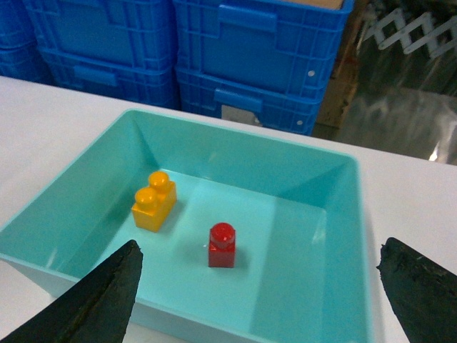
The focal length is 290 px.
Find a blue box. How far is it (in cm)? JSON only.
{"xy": [131, 33], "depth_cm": 54.9}
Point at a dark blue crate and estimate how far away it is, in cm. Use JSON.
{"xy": [289, 113], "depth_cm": 58.5}
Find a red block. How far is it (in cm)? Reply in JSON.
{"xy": [221, 246], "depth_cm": 31.6}
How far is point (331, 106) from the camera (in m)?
0.98
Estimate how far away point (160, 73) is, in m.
0.59
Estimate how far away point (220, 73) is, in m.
0.58
